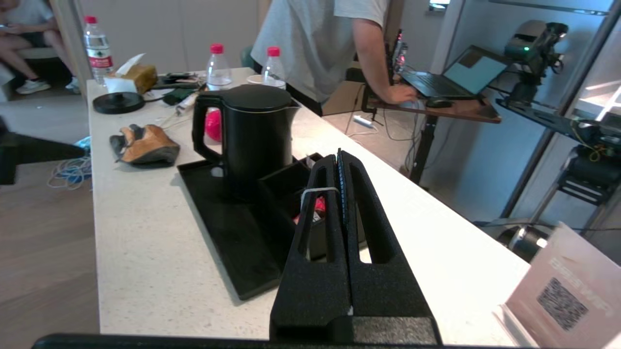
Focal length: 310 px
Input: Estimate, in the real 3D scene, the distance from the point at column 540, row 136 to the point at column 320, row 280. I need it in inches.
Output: 63.4
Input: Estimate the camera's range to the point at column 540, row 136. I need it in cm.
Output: 134.0
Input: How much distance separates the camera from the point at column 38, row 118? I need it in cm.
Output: 266.6
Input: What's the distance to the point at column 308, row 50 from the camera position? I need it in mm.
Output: 1177
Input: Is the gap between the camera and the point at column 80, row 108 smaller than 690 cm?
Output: yes
